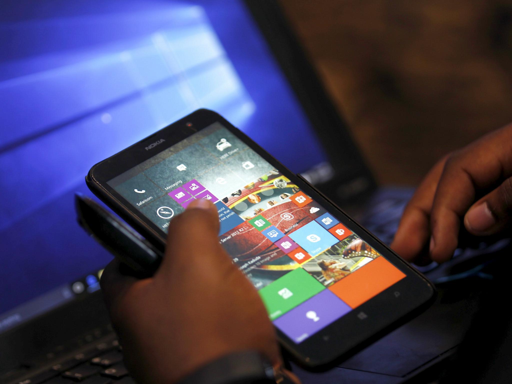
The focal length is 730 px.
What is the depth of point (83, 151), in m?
0.472
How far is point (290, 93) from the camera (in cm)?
57.0
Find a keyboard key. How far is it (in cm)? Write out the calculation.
Position in the image: (108, 359)
Opposite edges: (90, 362), (122, 356)
Size in pixels = √((122 - 90)² + (362 - 356)²) = 33 px
Real size ≈ 1.8 cm
Depth = focal length × real size / size in pixels = 730 × 1.8 / 33 = 39.8 cm
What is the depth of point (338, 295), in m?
0.352
